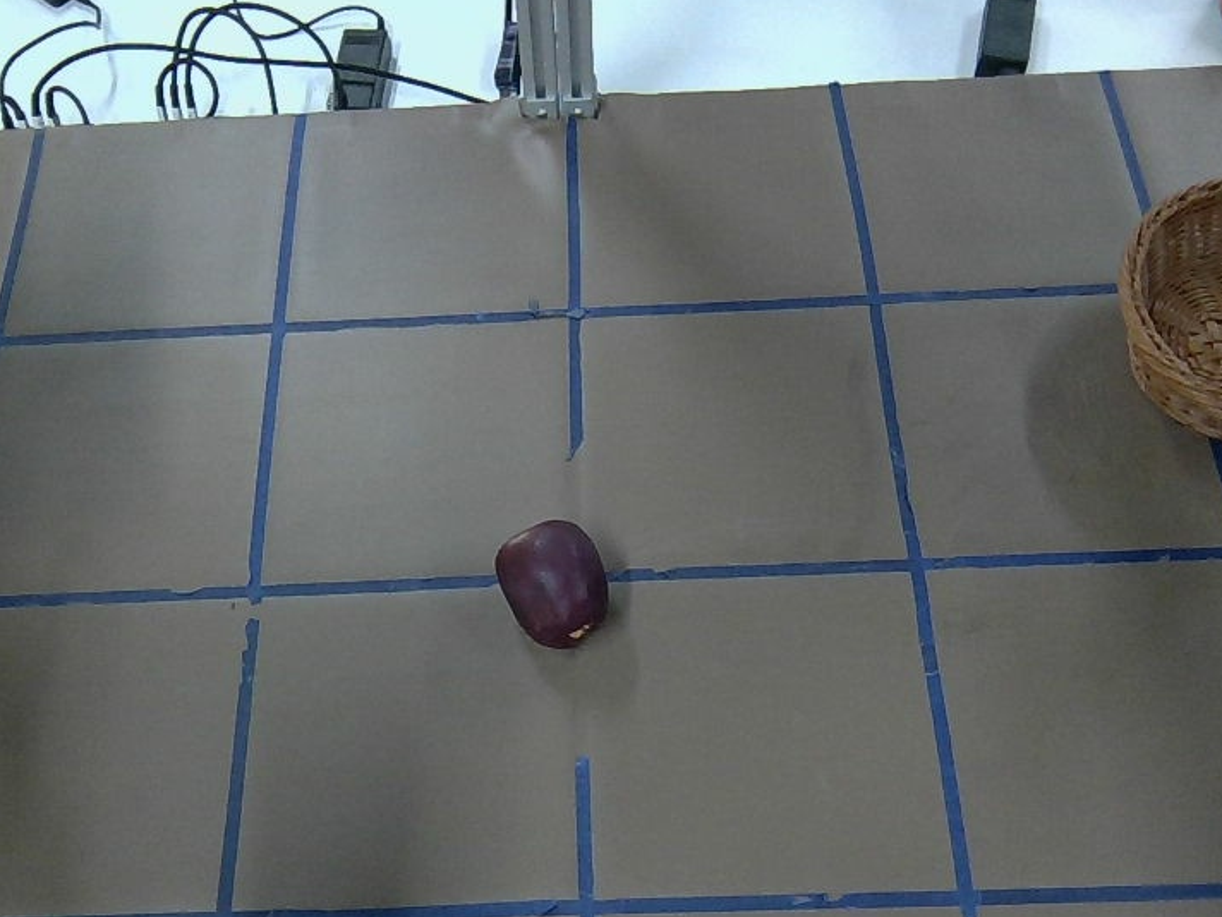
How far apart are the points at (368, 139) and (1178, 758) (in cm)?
83.3
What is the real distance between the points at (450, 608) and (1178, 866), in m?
0.517
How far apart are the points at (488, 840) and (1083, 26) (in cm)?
100.1
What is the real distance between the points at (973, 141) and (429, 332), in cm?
50.0
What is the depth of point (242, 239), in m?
1.036
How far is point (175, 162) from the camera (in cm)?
108.1
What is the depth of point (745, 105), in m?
1.060
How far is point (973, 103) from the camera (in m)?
1.047
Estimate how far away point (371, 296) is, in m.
0.998
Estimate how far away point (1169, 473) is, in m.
0.897
